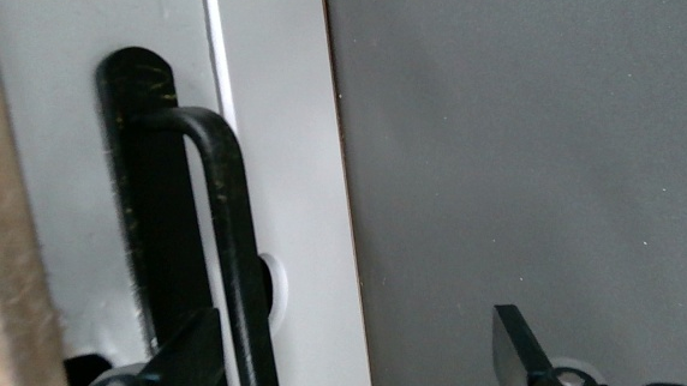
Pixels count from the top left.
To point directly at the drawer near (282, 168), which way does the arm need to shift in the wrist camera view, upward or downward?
Up, toward the drawer near (282, 168).

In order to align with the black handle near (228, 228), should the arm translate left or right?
Left for the black handle near (228, 228).

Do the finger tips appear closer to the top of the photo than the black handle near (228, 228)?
No.

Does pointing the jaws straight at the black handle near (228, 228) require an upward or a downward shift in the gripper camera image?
Up in the wrist-cam view.

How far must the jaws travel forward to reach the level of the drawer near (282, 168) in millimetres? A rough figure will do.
It's 73 millimetres.

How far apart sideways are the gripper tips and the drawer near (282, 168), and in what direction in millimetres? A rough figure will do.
Estimate: 42 millimetres to the left.

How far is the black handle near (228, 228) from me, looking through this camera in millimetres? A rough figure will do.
Maybe 146 millimetres.

